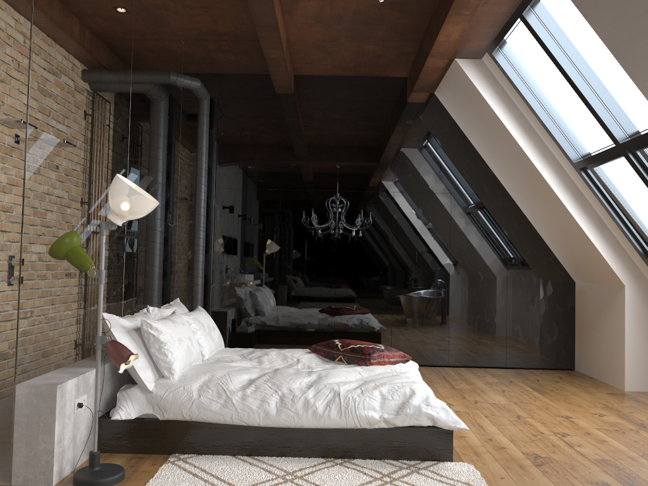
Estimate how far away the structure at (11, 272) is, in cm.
457.5
